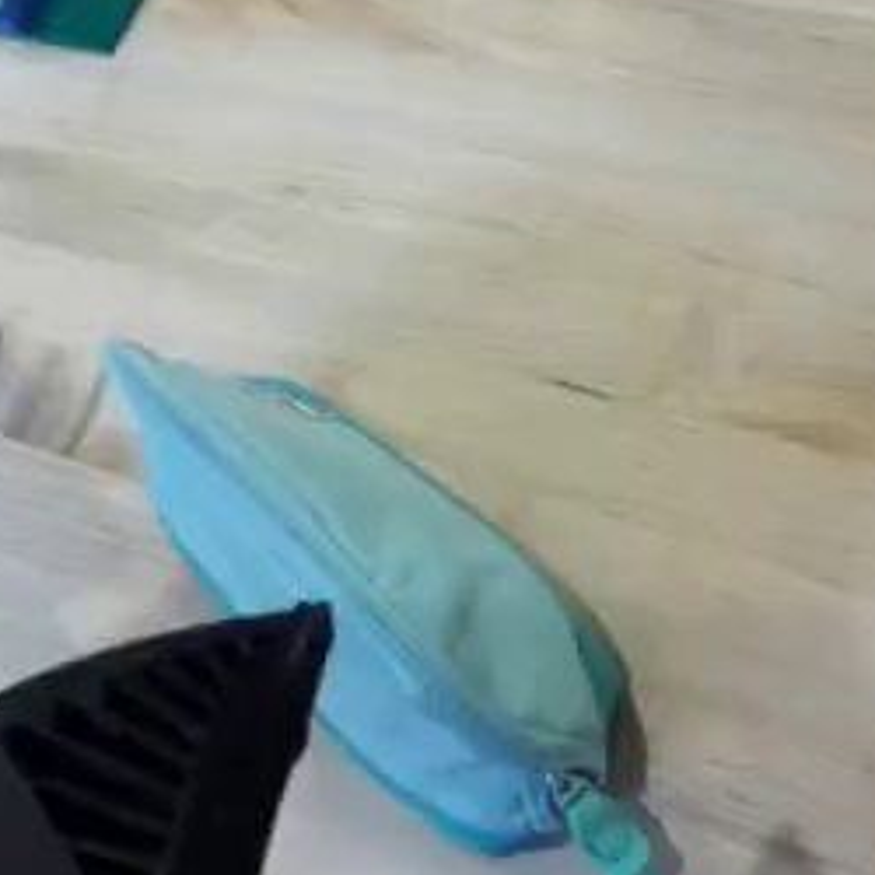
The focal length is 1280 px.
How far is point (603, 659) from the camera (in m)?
0.420
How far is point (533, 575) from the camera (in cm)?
42.1
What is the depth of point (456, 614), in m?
0.381
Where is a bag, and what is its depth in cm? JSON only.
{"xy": [390, 617], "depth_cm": 36.9}
